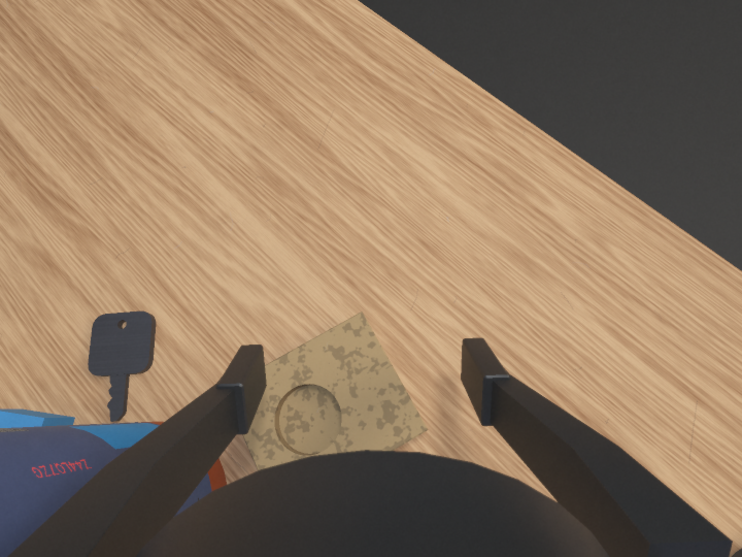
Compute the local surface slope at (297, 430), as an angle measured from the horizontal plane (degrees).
0
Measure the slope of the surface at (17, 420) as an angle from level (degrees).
1
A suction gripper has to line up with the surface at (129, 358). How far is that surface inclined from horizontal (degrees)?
0
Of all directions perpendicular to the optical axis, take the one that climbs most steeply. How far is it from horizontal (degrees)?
17
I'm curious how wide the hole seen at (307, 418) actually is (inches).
1
